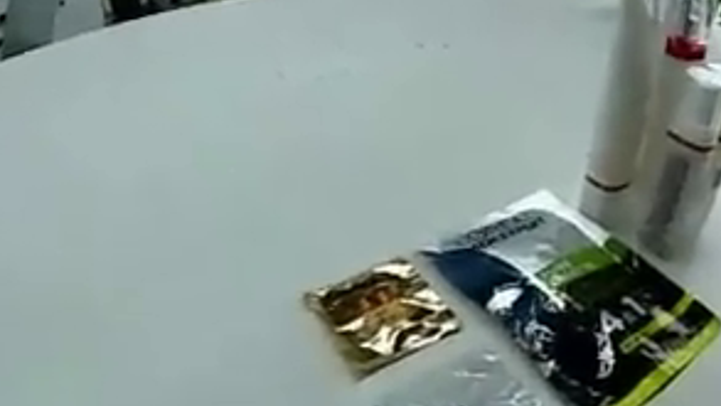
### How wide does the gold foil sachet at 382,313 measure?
6.2 centimetres

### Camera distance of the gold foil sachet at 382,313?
27.3 centimetres

